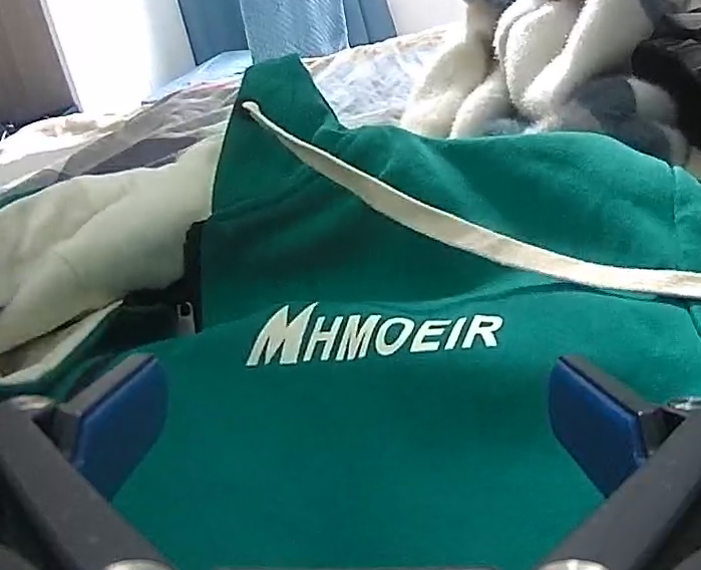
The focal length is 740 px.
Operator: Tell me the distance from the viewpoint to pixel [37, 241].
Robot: 36.7cm
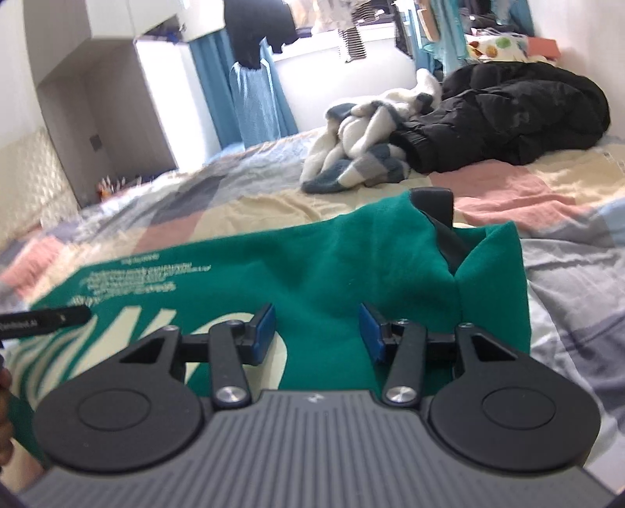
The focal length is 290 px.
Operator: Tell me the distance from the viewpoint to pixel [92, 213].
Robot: 87.1cm
